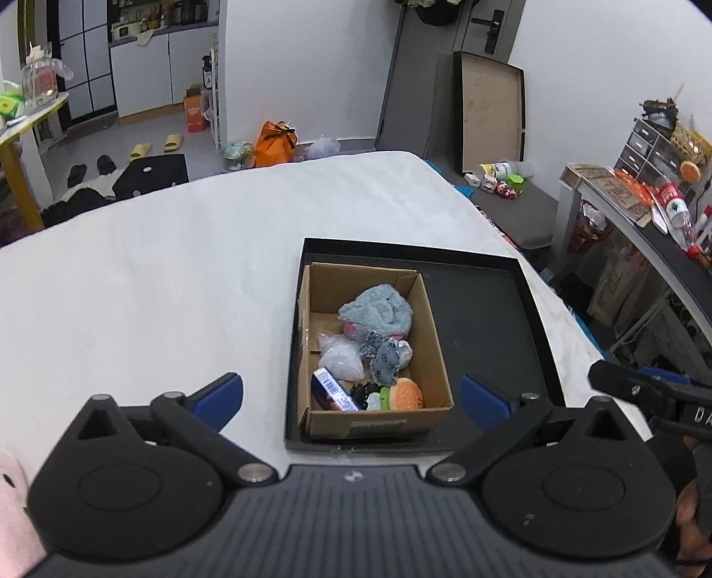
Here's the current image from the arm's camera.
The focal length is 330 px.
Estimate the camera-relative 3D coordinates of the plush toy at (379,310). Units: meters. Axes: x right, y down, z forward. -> (0.036, 0.019, 0.411)
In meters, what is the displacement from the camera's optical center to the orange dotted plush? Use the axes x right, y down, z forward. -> (0.062, 0.118, 0.370)
